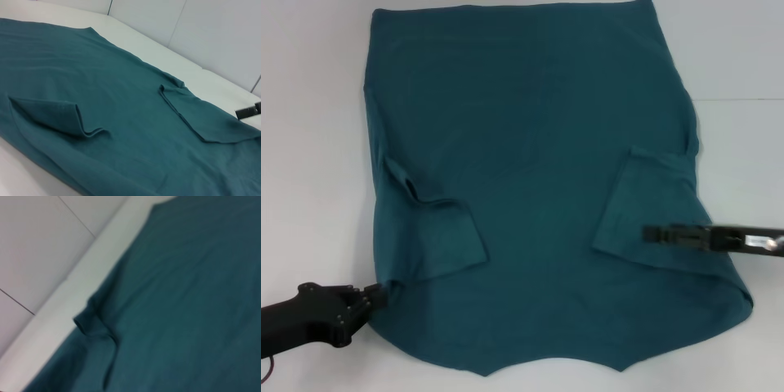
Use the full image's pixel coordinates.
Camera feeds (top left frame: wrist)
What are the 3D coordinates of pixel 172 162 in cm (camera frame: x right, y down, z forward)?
(6.1, 8.7, 34.3)

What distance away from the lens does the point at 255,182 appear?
36.9 cm

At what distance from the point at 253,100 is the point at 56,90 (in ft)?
2.085

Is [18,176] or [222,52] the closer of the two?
[18,176]

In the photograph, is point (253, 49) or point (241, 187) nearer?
point (241, 187)

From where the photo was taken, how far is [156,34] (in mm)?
1111

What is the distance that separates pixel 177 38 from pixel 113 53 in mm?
435

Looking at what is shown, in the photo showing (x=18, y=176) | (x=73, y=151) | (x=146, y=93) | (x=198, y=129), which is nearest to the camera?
(x=18, y=176)

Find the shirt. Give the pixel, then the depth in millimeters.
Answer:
[102, 114], 392 millimeters

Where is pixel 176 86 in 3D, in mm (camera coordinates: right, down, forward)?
(123, -33, 626)

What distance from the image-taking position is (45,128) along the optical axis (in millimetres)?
316

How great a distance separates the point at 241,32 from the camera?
2.872 feet

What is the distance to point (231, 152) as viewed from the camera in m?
0.425

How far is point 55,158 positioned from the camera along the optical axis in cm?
27.3

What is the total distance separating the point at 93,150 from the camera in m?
0.309

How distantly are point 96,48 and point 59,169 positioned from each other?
48.0 centimetres

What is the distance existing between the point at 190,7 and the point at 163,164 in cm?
82.0

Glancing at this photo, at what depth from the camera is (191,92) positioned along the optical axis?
60.1cm
